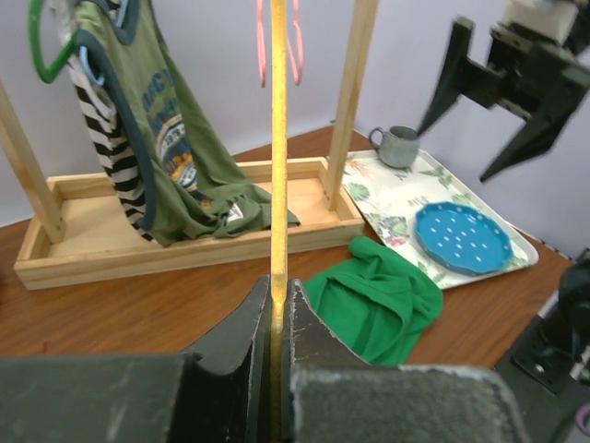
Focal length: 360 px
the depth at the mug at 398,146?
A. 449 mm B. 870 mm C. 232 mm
B.
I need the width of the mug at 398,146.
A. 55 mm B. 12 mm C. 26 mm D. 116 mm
D.
